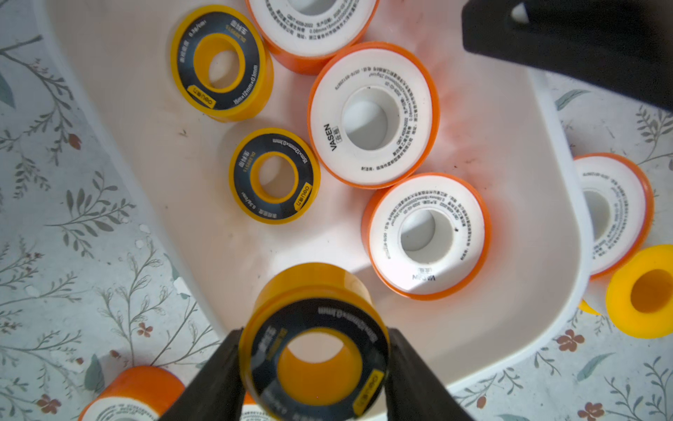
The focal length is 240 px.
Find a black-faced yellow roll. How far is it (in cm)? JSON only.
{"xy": [314, 299], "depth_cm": 7.2}
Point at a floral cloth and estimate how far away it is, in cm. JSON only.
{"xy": [92, 287], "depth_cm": 17.4}
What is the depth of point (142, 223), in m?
0.165
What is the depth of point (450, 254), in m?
0.138
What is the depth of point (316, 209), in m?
0.155
